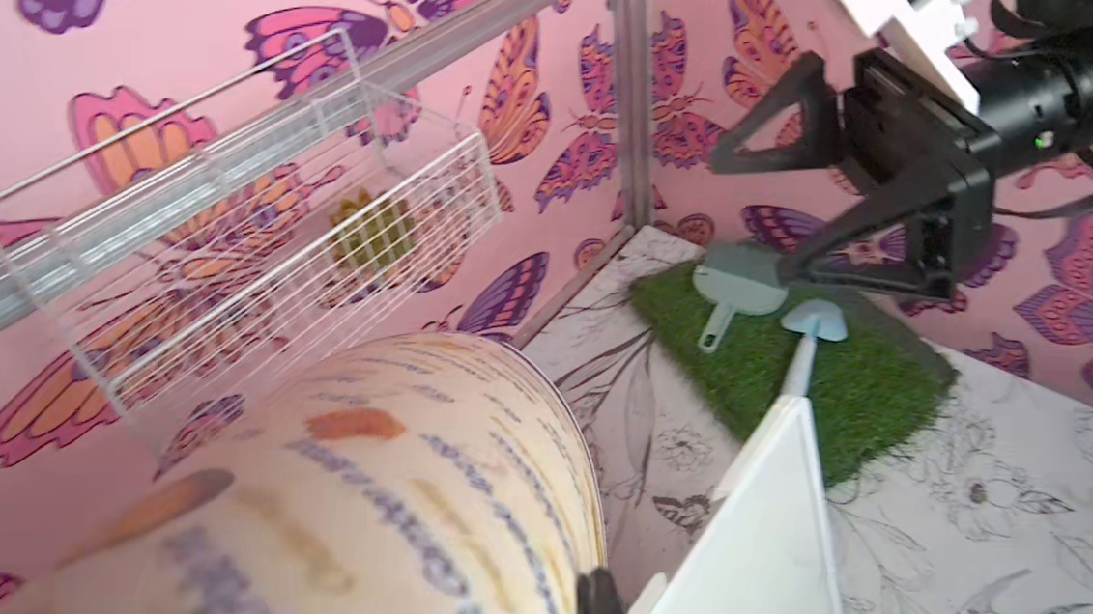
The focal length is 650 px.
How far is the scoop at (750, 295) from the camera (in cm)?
81.9
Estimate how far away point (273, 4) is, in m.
0.509
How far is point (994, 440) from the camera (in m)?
0.694
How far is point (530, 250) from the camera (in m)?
0.862
